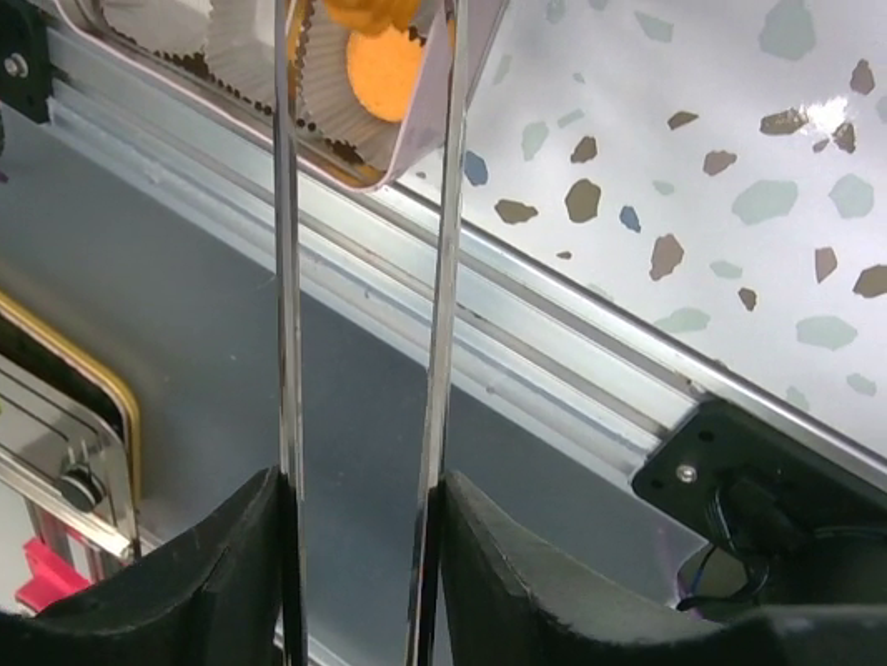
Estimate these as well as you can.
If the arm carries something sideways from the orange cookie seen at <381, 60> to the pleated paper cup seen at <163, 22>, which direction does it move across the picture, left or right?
Left
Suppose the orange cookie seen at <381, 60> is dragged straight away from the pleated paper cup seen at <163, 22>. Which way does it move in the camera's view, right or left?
Right
